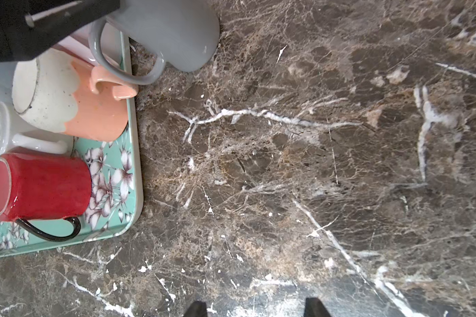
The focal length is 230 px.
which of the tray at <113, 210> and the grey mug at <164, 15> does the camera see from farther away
The tray
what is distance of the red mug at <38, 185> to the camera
29.4 centimeters
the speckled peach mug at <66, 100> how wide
8.3 centimeters
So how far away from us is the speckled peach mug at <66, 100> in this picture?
25.1 centimeters
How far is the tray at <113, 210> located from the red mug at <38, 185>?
9.0 centimeters
